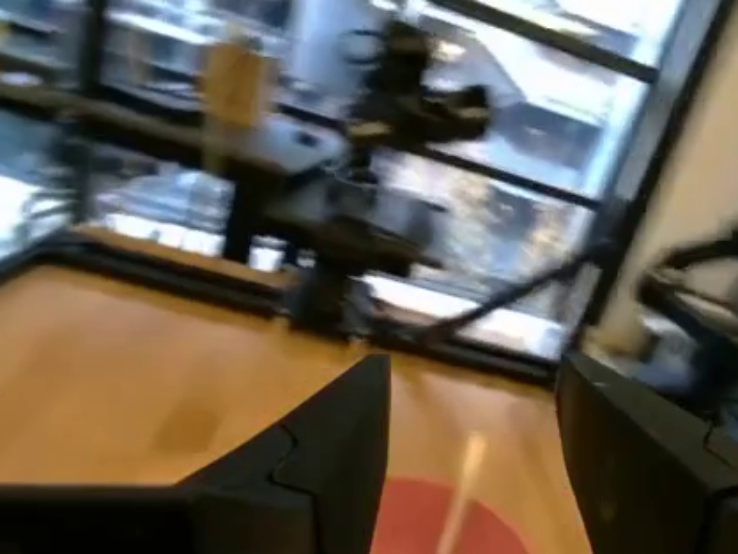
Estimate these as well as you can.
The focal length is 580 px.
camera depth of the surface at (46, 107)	71.5 in.
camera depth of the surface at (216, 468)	2.6 in.
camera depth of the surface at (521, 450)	25.5 in.
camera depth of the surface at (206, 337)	27.9 in.
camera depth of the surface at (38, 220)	122.3 in.
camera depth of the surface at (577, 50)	127.6 in.
